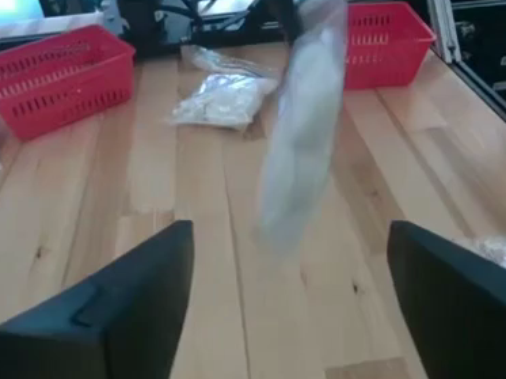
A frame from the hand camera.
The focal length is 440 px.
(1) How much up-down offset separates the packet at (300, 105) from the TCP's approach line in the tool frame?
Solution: Up by 2.3 centimeters.
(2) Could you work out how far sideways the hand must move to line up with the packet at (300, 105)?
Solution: Right by 0.3 centimeters.
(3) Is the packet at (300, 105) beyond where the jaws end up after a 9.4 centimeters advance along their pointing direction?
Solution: No.
